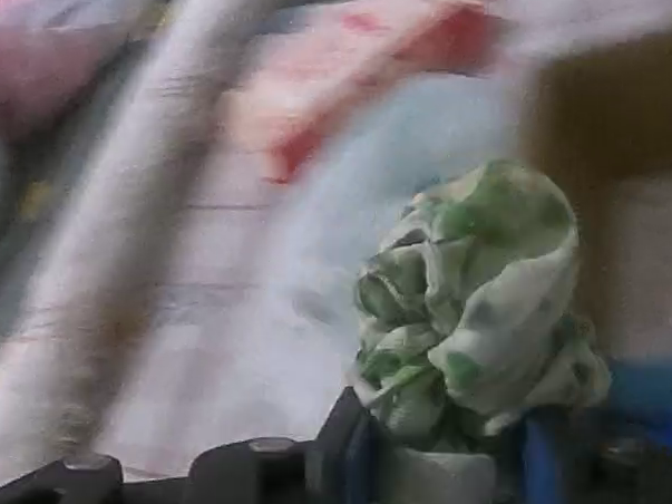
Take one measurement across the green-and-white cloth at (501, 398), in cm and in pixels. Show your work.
Actual size ≈ 3.7 cm
Edges: (364, 400), (603, 397)
Apparent size = √((603 − 364)² + (400 − 397)²) = 239 px
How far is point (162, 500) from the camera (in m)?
0.086
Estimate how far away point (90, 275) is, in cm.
56.8
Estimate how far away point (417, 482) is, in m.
0.117
